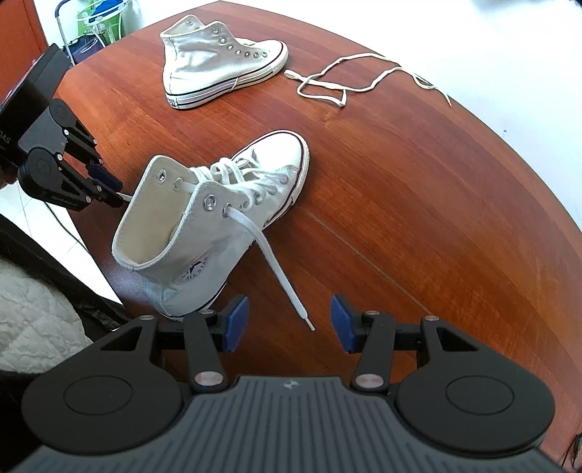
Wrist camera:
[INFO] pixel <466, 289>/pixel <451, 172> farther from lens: pixel <451, 172>
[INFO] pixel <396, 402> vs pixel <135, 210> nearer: pixel <396, 402>
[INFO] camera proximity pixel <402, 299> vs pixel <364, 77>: pixel <402, 299>
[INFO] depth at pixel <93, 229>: 28.1 centimeters
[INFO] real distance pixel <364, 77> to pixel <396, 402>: 55.3 centimeters
